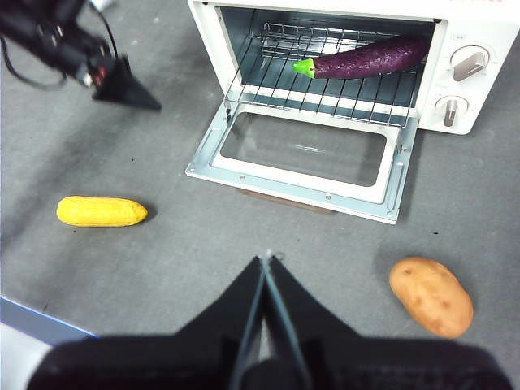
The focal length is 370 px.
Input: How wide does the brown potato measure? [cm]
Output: ~6.3 cm
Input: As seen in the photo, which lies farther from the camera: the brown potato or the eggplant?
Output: The eggplant
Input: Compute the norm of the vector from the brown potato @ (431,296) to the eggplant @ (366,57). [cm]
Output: ~29.5 cm
